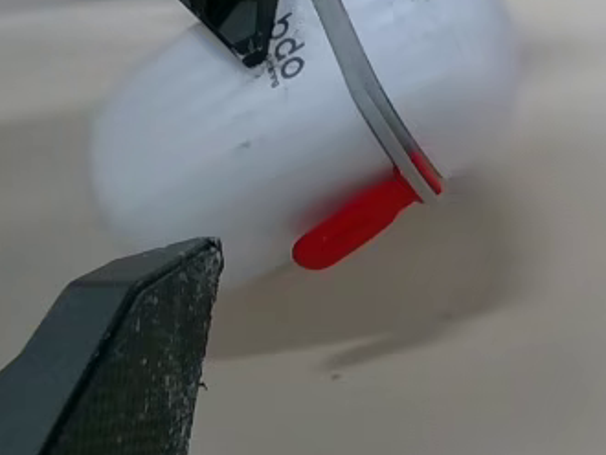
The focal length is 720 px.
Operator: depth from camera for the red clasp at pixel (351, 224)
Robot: It's about 17.0 centimetres away.
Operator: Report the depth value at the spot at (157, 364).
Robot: Somewhere near 8.0 centimetres.
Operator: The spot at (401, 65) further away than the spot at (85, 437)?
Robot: Yes
